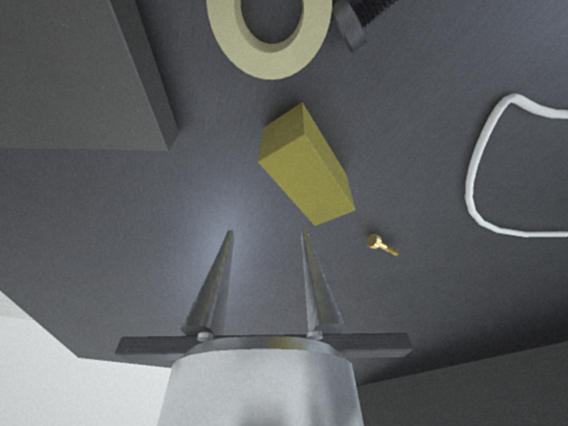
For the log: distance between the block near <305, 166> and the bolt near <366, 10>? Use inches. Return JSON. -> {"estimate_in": 3.1}
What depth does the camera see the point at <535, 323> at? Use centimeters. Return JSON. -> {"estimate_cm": 42.5}
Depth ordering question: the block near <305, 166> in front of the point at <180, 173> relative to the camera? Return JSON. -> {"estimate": true}
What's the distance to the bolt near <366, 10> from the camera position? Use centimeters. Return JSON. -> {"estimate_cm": 10.9}
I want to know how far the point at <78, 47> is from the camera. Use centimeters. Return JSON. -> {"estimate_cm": 11.3}
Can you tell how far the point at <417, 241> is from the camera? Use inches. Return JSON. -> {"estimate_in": 10.3}
